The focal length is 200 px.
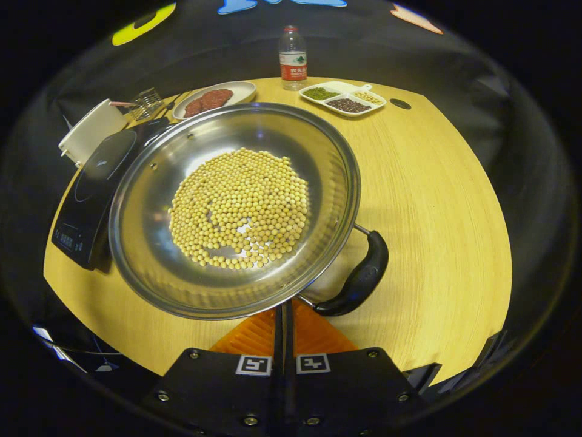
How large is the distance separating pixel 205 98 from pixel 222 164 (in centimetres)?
29.3

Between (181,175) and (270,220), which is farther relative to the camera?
(181,175)

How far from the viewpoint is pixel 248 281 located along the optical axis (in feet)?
0.546

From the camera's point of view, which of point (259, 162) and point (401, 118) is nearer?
point (259, 162)

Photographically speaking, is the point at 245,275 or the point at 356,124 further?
the point at 356,124

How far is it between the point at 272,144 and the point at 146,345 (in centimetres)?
34.2

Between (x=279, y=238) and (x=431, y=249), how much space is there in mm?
178

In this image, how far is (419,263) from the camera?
0.177 metres

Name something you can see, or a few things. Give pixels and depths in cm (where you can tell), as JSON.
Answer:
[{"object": "pot", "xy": [159, 182], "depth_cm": 21.1}, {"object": "induction cooktop", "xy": [92, 182]}, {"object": "wooden tabletop", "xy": [438, 200], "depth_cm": 21.3}]

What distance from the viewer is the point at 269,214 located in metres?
0.200

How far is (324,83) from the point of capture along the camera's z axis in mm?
368

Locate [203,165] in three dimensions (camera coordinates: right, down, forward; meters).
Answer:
(-0.117, -0.082, 0.234)

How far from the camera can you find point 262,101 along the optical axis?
366 mm

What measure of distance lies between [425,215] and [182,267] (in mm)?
292

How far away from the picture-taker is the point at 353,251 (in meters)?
0.193

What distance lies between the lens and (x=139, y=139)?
0.834ft

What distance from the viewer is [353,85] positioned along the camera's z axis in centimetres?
36.6

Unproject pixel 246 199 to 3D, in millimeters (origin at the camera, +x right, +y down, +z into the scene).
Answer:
(-49, -24, 209)
